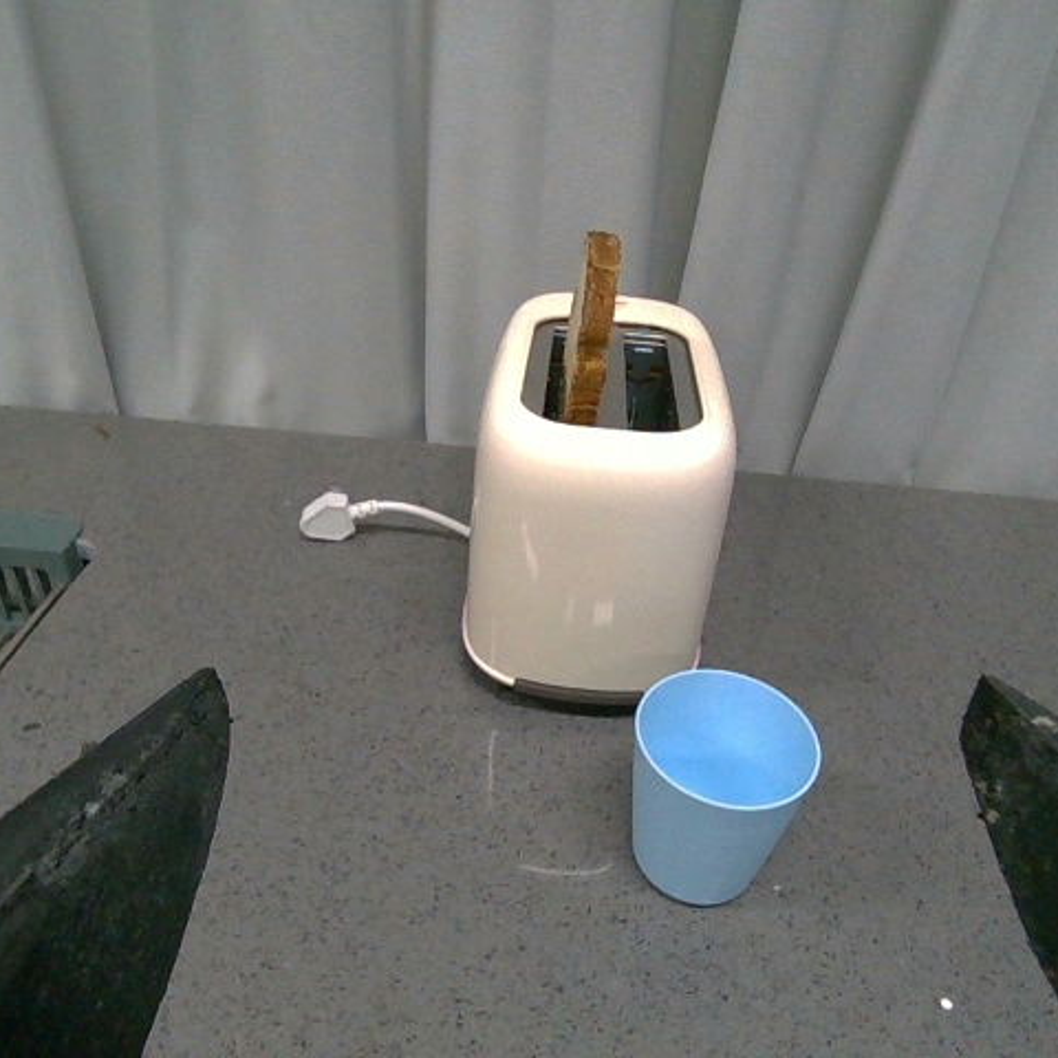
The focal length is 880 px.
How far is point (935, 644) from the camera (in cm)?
55.6
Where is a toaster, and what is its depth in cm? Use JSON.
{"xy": [598, 530], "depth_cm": 41.7}
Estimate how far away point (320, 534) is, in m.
0.610
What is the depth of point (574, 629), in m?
0.449
